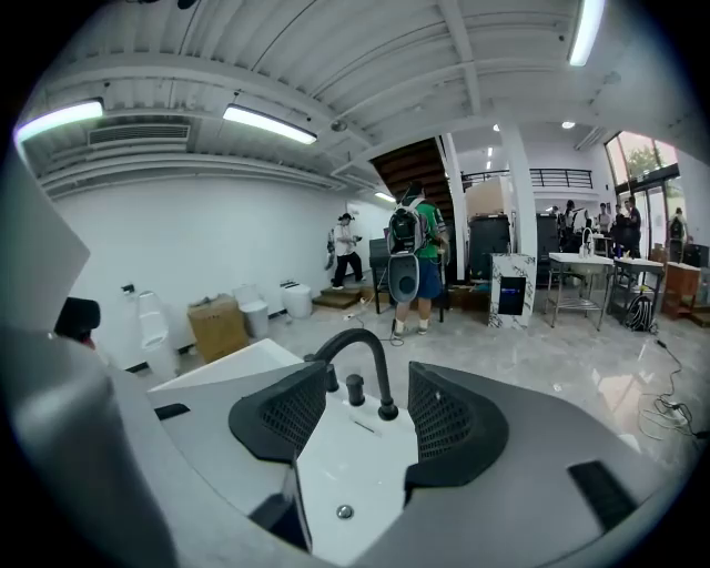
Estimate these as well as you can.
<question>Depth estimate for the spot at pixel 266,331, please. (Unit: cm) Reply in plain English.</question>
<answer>Looking through the camera, the spot at pixel 266,331 is about 222.1cm away.</answer>
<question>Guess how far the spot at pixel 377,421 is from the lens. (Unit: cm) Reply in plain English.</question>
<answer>The range from the camera to the spot at pixel 377,421 is 36.1cm.</answer>
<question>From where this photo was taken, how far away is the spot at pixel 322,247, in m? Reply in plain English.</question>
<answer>The distance from the camera to the spot at pixel 322,247 is 3.787m.</answer>
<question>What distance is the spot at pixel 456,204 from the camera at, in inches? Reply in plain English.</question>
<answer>The camera is separated from the spot at pixel 456,204 by 88.7in.</answer>
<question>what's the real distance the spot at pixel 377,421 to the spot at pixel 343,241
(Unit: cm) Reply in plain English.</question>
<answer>As the crow flies, the spot at pixel 377,421 to the spot at pixel 343,241 is 356.0cm.</answer>
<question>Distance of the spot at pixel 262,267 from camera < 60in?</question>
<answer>No.</answer>
